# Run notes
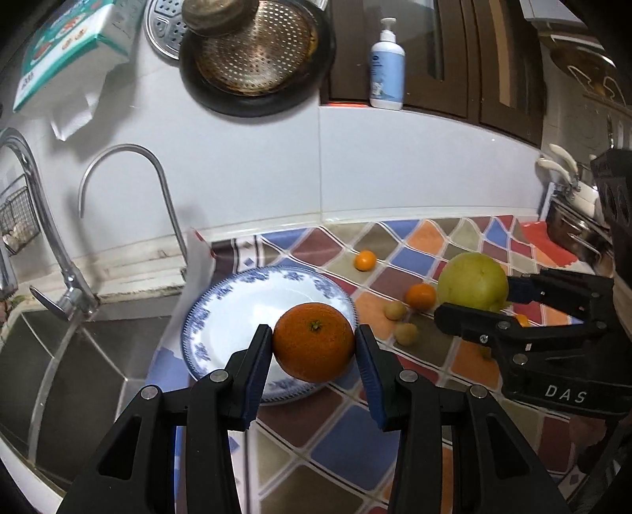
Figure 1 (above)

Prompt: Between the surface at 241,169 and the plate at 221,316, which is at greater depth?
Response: The surface at 241,169

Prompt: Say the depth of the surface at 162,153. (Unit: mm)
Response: 304 mm

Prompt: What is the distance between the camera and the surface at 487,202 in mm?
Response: 468 mm

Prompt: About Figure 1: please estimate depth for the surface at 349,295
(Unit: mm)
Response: 335 mm

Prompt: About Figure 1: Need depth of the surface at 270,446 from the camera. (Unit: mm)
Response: 173 mm

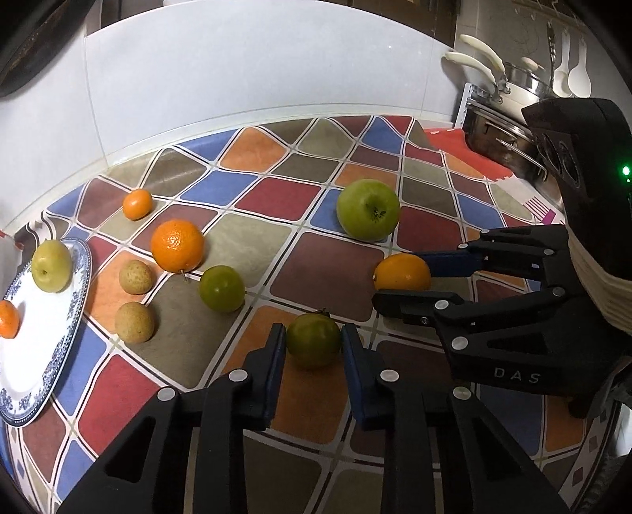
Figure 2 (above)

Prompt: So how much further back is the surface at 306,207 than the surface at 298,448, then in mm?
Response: 127 mm

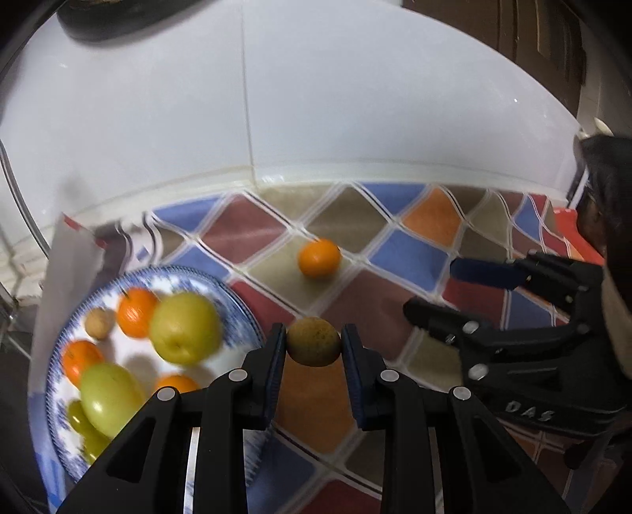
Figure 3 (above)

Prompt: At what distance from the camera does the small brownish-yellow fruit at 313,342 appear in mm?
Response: 107 mm

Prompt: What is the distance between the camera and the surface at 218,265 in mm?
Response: 213 mm

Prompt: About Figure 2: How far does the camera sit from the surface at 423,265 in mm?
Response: 141 mm

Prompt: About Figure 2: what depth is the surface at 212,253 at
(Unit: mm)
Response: 177 mm

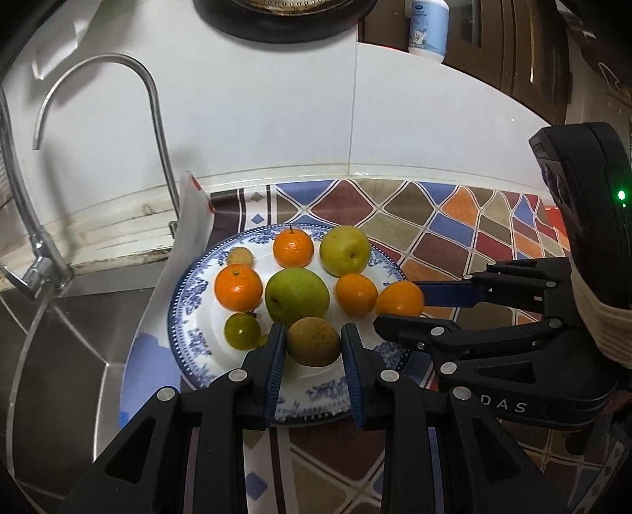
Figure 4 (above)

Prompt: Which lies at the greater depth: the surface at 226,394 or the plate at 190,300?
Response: The plate at 190,300

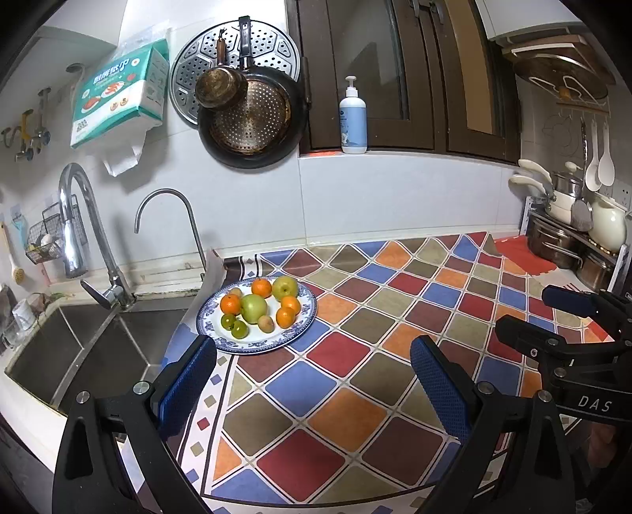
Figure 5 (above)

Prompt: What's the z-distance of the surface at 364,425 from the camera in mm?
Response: 227 mm

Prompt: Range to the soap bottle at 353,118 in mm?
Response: 451 mm

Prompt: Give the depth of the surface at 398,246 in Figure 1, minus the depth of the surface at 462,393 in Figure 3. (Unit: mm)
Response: 373 mm

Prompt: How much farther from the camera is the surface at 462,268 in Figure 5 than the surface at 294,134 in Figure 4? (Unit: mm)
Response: 218 mm

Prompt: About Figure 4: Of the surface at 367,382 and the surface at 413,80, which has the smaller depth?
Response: The surface at 367,382

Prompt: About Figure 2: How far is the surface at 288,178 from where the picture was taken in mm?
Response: 260 mm

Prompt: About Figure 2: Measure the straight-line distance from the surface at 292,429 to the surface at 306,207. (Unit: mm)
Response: 182 mm

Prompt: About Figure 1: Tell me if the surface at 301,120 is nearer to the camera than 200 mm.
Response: No

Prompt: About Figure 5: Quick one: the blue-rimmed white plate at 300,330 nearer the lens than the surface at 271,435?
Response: No

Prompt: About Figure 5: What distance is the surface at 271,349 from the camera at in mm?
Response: 331 mm

